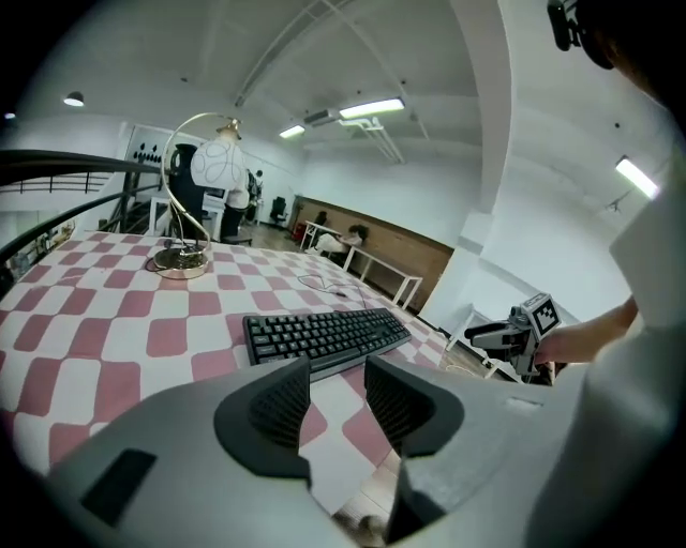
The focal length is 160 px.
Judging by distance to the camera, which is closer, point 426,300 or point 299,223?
point 426,300

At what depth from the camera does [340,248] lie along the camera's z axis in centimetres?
341.3

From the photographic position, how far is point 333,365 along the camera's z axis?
0.256 metres

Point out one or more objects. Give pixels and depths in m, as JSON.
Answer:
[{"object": "keyboard", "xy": [327, 335], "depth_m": 0.311}]

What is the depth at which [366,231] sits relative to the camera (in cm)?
365.9

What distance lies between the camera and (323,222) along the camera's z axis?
4454 millimetres

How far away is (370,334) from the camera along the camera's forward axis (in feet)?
1.235

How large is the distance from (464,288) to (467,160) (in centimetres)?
241.8

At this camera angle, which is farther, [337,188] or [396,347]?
[337,188]

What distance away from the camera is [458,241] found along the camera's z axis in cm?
230.9

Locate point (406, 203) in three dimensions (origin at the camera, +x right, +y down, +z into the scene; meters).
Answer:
(1.327, -1.460, 3.058)

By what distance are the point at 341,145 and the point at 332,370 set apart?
5.376m

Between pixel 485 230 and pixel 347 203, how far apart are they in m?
3.136

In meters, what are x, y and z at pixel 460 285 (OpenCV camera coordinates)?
(1.933, 0.176, 2.316)

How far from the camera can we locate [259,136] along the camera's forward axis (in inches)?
156.66

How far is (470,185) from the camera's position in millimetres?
2253

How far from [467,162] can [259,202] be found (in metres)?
5.904

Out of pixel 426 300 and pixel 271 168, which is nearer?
pixel 426 300
